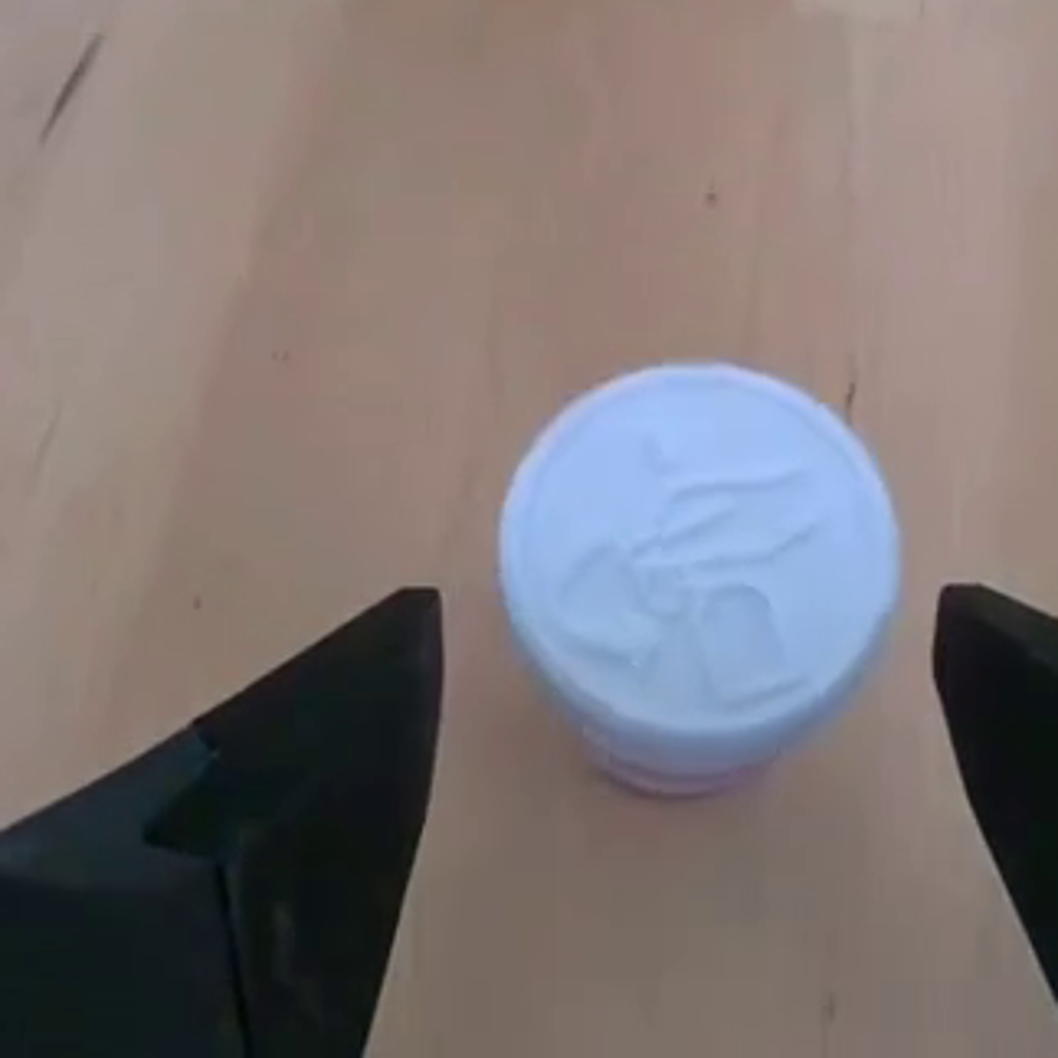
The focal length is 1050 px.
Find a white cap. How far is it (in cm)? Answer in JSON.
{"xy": [699, 571], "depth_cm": 9.6}
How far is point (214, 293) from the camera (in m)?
0.20
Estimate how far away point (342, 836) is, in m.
0.07
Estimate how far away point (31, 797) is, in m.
0.16
